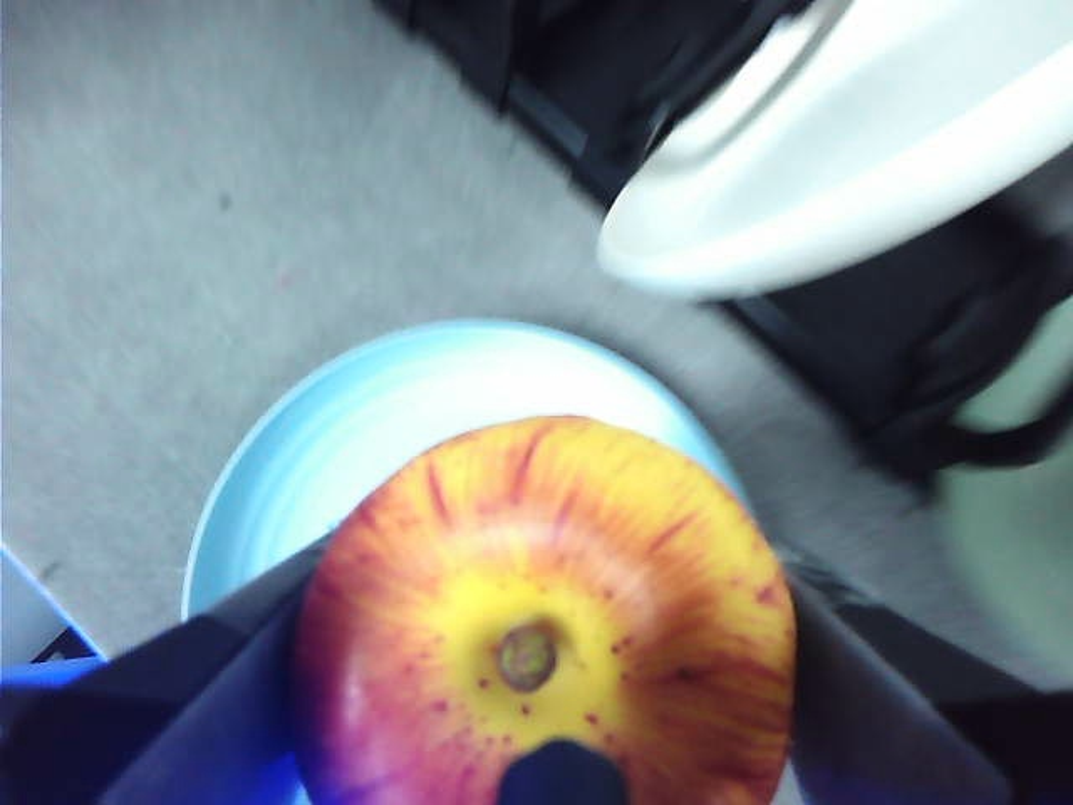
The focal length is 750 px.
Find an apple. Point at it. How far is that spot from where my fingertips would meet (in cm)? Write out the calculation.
Where the fingertips would meet: at (549, 546), depth ≈ 13.4 cm
Apple: at (554, 579), depth ≈ 8.8 cm
Forward = object depth - fingertip depth = 8.8 - 13.4 = -4.6 cm
Right of the fingertips ≈ 0.1 cm
Down from the fingertips ≈ -0.5 cm
Straight-line distance = √(forward² + right² + down²) = √((-4.6)² + 0.1² + (-0.5)²) = 4.6 cm
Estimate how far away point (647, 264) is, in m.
0.20
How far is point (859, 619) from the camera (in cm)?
9.8
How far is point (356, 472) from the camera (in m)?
0.29
